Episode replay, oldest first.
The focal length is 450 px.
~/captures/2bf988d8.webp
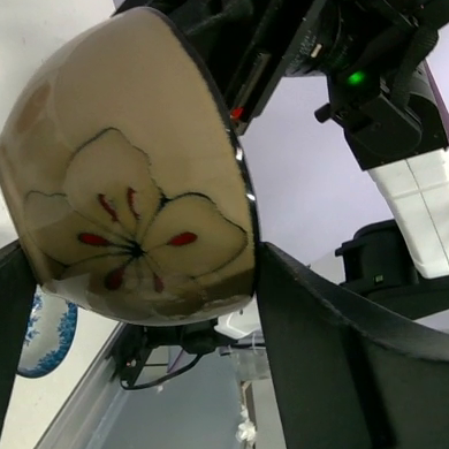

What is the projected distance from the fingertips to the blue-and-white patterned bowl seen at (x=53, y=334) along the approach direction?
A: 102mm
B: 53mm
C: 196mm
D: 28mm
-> A
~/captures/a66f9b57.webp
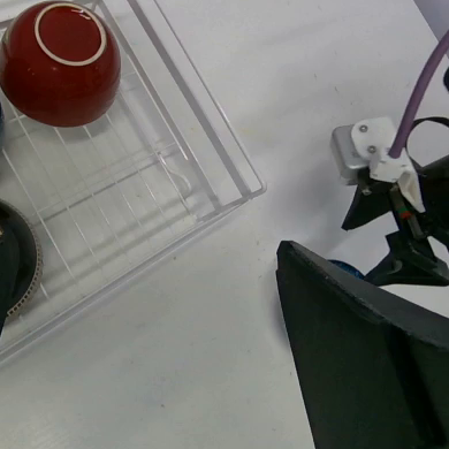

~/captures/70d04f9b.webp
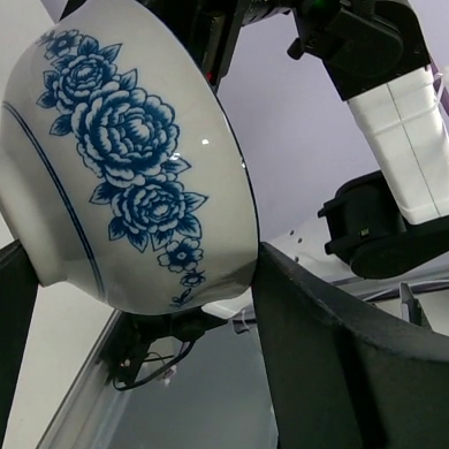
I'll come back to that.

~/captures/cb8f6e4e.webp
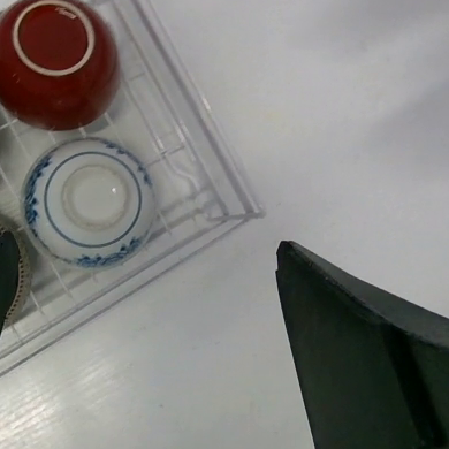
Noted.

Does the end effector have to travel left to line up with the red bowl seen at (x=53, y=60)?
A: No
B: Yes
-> B
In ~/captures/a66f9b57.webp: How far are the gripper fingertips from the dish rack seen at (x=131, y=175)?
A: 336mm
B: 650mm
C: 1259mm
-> A
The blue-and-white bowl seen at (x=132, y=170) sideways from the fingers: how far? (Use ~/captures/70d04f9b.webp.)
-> left 2mm
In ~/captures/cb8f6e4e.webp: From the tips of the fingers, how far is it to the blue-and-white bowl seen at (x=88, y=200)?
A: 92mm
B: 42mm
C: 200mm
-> C
